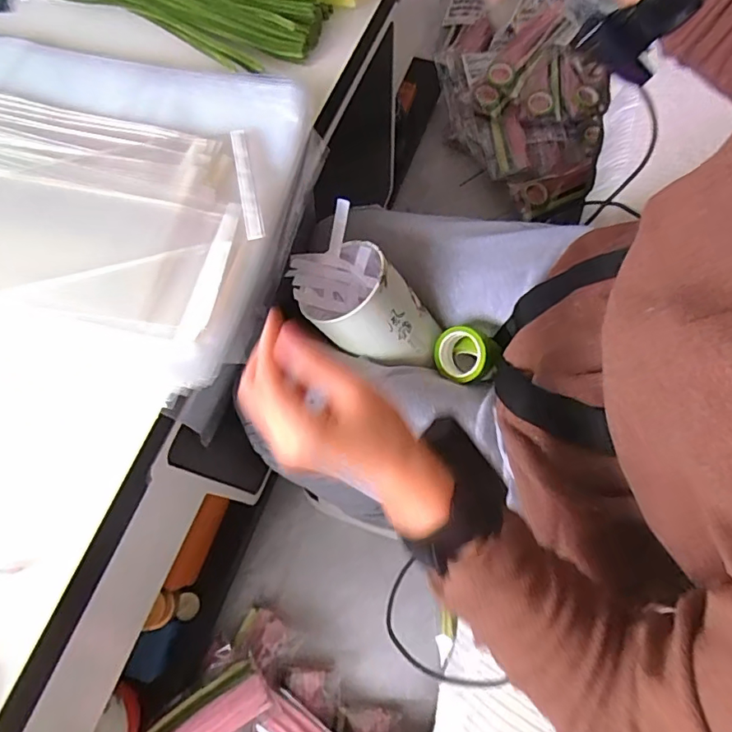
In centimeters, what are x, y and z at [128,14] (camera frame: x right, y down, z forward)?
(-26.3, -39.3, 54.1)

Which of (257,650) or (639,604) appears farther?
(257,650)

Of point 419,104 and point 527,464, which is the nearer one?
point 527,464

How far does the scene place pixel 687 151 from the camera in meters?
0.669

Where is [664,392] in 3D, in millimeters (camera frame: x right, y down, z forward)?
(148, 11, 252)

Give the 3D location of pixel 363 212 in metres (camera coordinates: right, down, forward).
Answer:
(-0.001, -0.191, 0.613)

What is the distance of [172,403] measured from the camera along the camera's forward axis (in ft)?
1.319

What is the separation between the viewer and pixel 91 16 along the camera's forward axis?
0.551 m

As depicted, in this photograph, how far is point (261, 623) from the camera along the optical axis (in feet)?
2.821

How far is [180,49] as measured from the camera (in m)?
0.530

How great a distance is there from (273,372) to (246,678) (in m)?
0.640

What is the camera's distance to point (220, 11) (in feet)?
1.671

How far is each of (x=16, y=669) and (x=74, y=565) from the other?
67 millimetres

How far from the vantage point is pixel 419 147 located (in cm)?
110.5

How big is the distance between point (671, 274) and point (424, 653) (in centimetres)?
77.8

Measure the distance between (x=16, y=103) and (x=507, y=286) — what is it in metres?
0.530

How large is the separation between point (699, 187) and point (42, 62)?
606mm

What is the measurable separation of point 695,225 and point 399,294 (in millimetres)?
282

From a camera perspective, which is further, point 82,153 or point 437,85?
point 437,85

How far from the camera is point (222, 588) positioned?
34.50 inches

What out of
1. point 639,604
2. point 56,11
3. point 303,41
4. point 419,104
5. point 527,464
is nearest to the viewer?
point 639,604

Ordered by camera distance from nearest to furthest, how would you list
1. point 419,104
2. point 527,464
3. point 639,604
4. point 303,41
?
point 639,604 → point 527,464 → point 303,41 → point 419,104

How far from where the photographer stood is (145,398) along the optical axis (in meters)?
0.407
